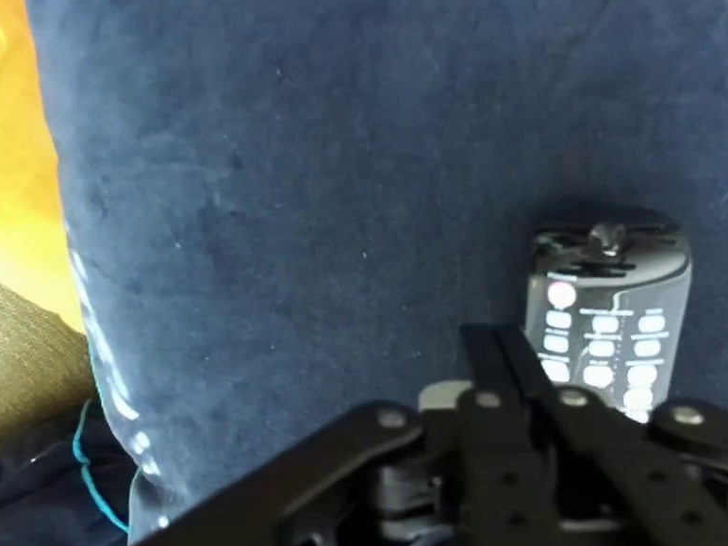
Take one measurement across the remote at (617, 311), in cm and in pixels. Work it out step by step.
Actual span ~ 4.9 cm
Opposite edges: (527, 297), (681, 322)
Span in the image = sqrt((681 - 527)**2 + (322 - 297)**2) = 156 px
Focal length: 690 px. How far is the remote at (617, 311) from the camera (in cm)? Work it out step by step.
Depth = focal length * actual span / span in the image = 690 * 4.9 / 156 = 21.7 cm
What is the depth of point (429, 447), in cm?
12.3
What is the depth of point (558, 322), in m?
0.223
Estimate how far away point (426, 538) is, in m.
0.125
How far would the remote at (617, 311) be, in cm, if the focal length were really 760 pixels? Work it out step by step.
Depth = focal length * actual span / span in the image = 760 * 4.9 / 156 = 23.9 cm
